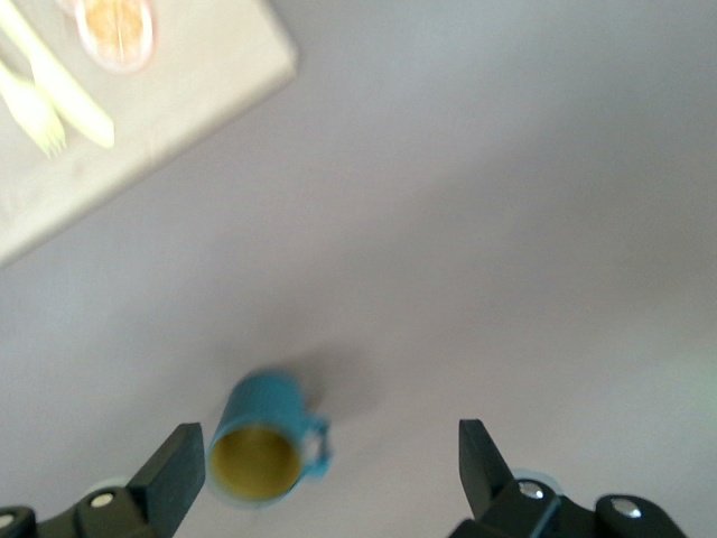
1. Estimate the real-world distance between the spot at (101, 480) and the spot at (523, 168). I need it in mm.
537
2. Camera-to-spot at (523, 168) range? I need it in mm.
426
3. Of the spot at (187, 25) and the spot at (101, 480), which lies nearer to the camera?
spot at (187, 25)
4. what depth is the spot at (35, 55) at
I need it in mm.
345
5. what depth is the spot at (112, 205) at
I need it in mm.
390
